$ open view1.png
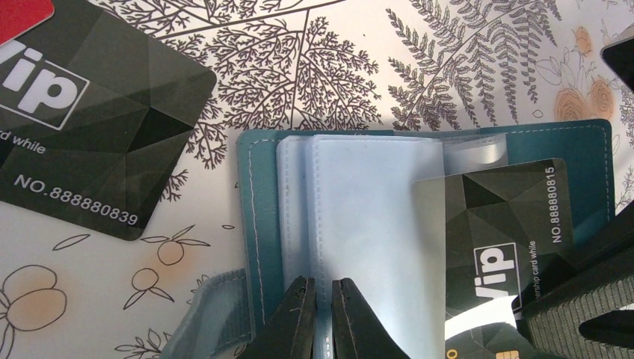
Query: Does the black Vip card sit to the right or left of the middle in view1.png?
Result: left
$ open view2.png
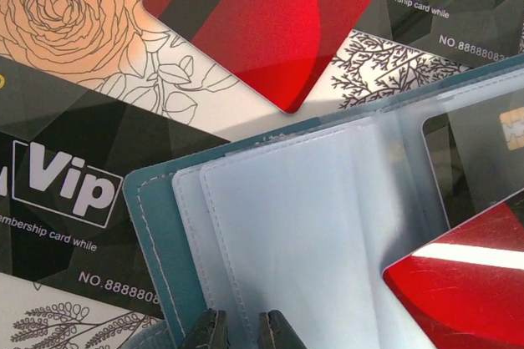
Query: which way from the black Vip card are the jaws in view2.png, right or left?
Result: right
